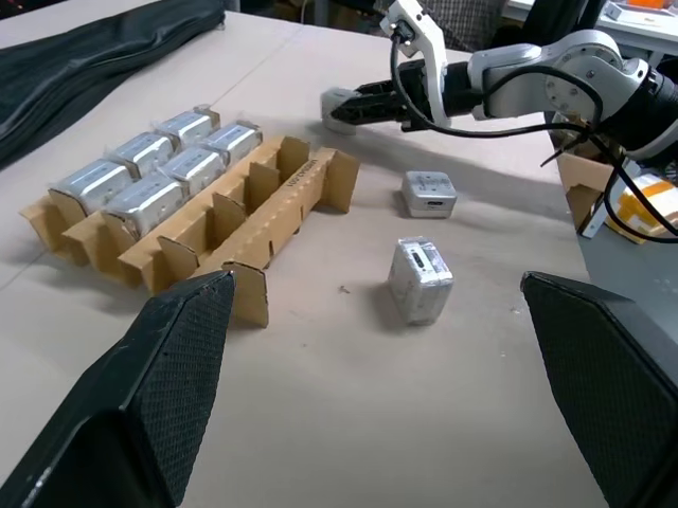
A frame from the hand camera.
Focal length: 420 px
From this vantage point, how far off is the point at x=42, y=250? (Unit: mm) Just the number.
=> 279
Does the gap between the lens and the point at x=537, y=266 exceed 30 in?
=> no
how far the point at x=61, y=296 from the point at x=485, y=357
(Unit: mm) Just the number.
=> 261
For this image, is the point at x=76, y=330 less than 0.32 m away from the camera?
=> yes
